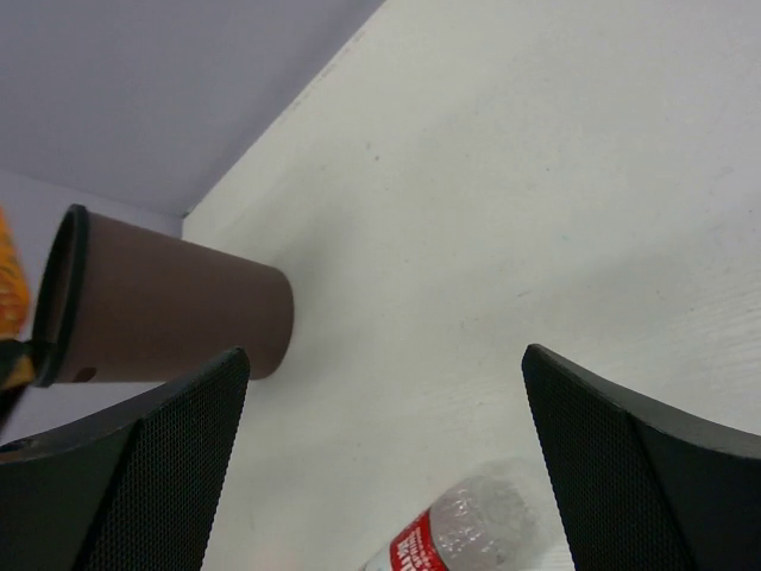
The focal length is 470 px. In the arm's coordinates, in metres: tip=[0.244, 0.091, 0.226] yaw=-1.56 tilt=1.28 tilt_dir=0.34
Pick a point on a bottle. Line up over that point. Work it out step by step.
Bottle: at (495, 520)
Going straight down, the gripper lands at: (639, 383)
Error right in the image ≈ -0.090 m
Error up in the image ≈ -0.087 m
Image right, in the arm's axes = (cos(yaw), sin(yaw)) = (cos(-1.56), sin(-1.56)) = (0.011, -1.000)
Image up, in the arm's axes = (-sin(yaw), cos(yaw)) = (1.000, 0.011)
Move = error right * image right + error up * image up = -0.090 * (0.011, -1.000) + (-0.087) * (1.000, 0.011) = (-0.088, 0.089) m
New position = tip + move = (0.244, 0.091) + (-0.088, 0.089) = (0.156, 0.180) m
Distance to move = sqrt((-0.088)^2 + 0.089^2) = 0.125 m
Lined up to begin with (within 0.02 m)? 0.125 >= 0.02, so no
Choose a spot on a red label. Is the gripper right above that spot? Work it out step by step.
Red label: at (413, 552)
Going straight down, the gripper lands at: (639, 383)
Error right in the image ≈ -0.141 m
Error up in the image ≈ -0.111 m
Image right, in the arm's axes = (cos(yaw), sin(yaw)) = (cos(-1.56), sin(-1.56)) = (0.011, -1.000)
Image up, in the arm's axes = (-sin(yaw), cos(yaw)) = (1.000, 0.011)
Move = error right * image right + error up * image up = -0.141 * (0.011, -1.000) + (-0.111) * (1.000, 0.011) = (-0.113, 0.140) m
New position = tip + move = (0.244, 0.091) + (-0.113, 0.140) = (0.131, 0.231) m
Distance to move = sqrt((-0.113)^2 + 0.140^2) = 0.180 m
Lined up (within 0.02 m)? 0.180 >= 0.02, so no
